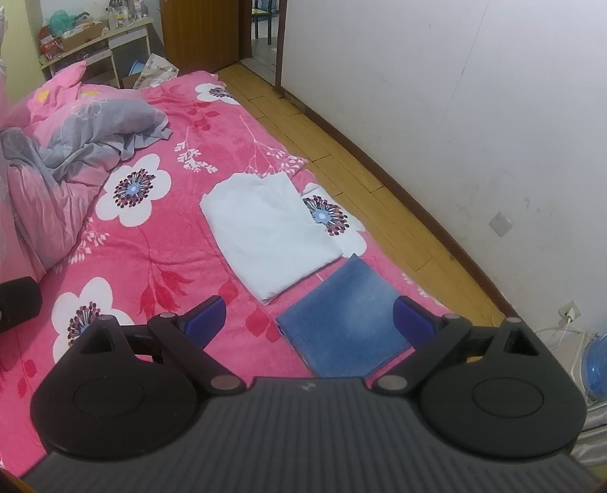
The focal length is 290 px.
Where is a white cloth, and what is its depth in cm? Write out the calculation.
Position in the image: (266, 233)
Edge pixels: (223, 255), (304, 203)
Span in the image = sqrt((304 - 223)^2 + (255 - 203)^2) = 96 px
Actual span ≈ 21.4 cm
Distance = focal length * actual span / span in the image = 290 * 21.4 / 96 = 64.6 cm
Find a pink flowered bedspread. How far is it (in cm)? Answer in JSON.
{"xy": [146, 255], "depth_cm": 56.6}
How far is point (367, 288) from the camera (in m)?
0.522
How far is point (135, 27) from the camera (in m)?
1.289
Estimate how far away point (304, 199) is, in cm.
67.2
